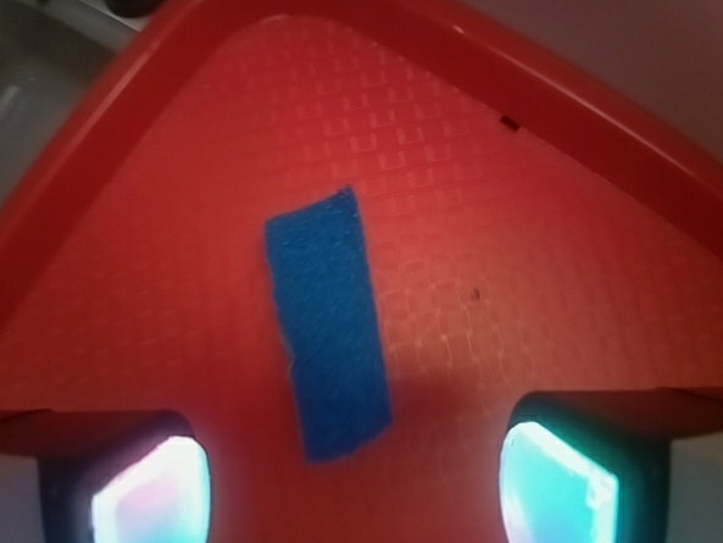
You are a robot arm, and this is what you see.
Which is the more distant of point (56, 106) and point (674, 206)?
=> Point (56, 106).
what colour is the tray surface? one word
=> red
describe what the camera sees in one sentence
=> A blue, soft-looking rectangular strip lies on a textured red tray with a raised rim, with two glowing gripper fingertips at the bottom edge of the view.
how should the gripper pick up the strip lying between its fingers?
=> pinch gently across its narrow sides
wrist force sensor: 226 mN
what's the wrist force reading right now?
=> 226 mN
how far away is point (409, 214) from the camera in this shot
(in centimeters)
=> 14.6 cm.
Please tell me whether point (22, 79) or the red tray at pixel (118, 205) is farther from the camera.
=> Point (22, 79).
